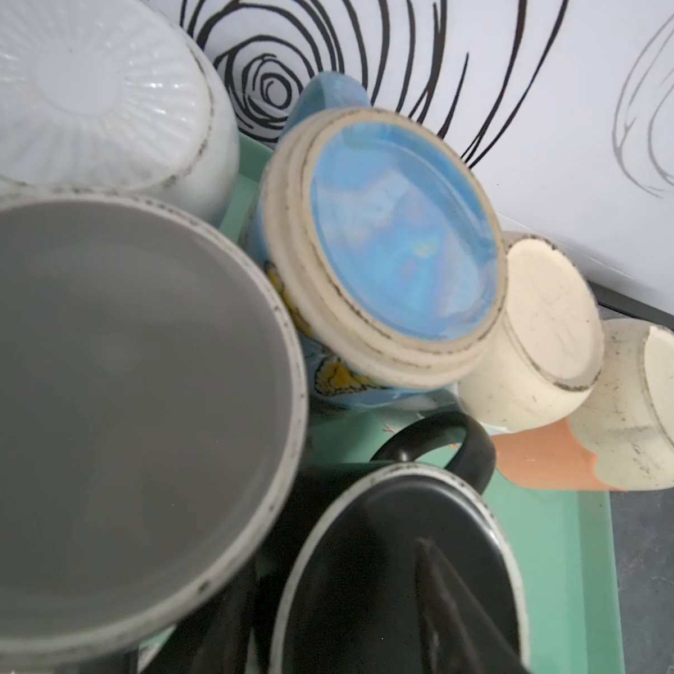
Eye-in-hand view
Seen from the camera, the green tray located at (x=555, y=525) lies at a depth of 260 mm.
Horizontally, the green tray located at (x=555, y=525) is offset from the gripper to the right.
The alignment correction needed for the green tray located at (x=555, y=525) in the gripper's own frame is 151 mm to the right and 135 mm down.
